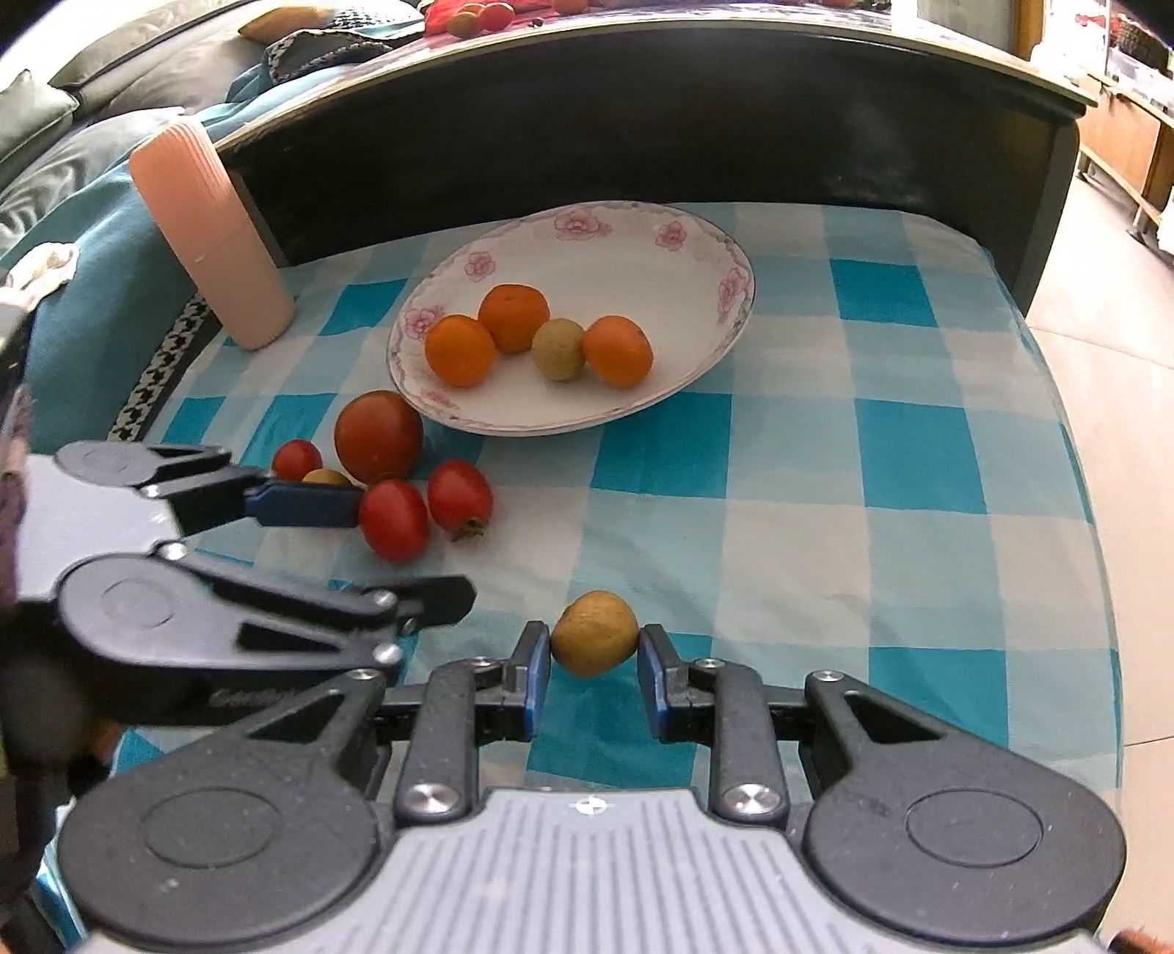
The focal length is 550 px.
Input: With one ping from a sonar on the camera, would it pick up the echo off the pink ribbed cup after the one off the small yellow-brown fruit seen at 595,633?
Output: yes
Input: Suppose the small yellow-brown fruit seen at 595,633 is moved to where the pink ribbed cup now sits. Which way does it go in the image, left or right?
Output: left
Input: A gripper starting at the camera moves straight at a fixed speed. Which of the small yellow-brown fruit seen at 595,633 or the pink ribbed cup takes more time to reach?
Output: the pink ribbed cup
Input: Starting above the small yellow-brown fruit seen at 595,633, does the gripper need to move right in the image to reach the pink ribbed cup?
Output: no
